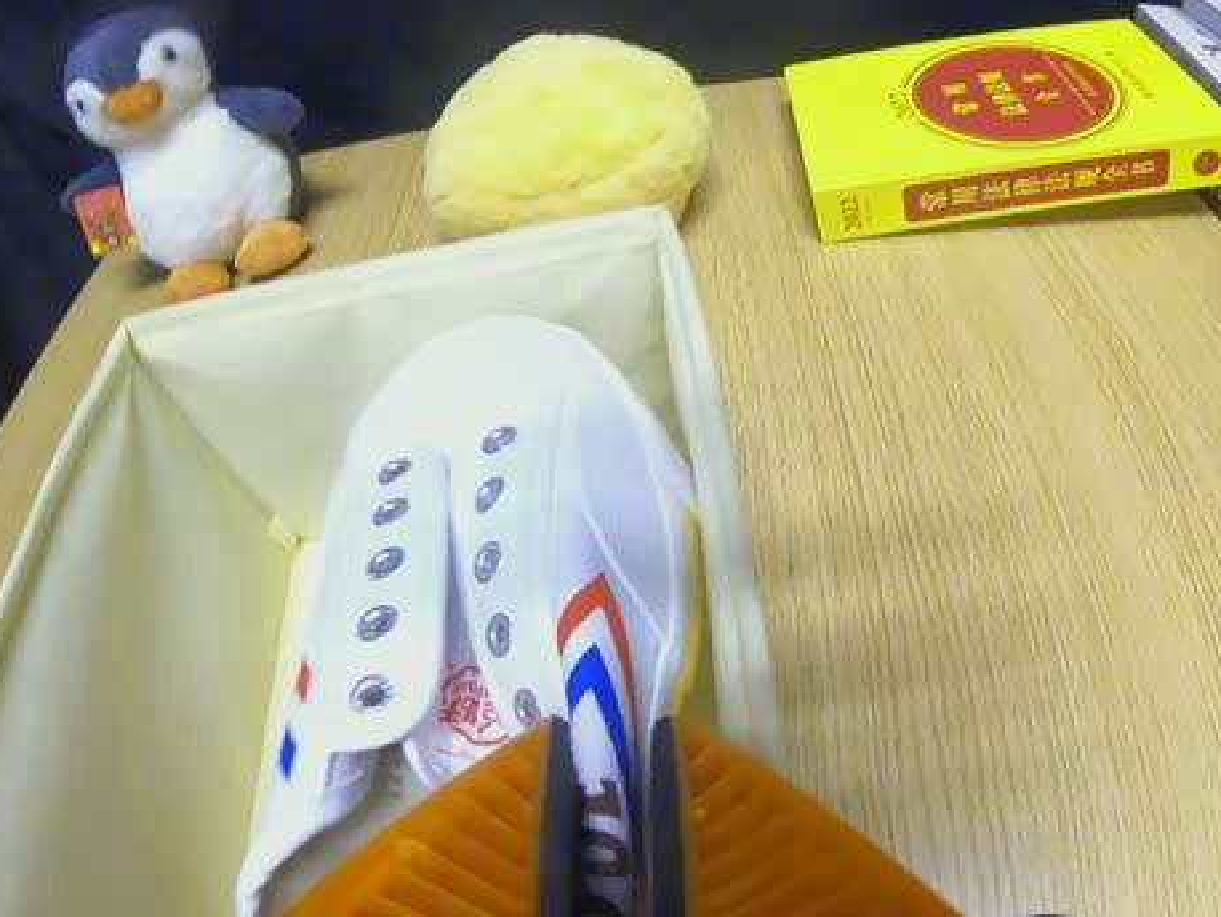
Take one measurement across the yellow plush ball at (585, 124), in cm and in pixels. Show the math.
Physical size ≈ 15.7 cm
Endpoints: (425, 146), (705, 109)
Size in pixels = sqrt((705 - 425)^2 + (146 - 109)^2) = 282 px
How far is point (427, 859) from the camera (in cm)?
9.8
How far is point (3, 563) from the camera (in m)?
0.41
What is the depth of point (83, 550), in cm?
23.7
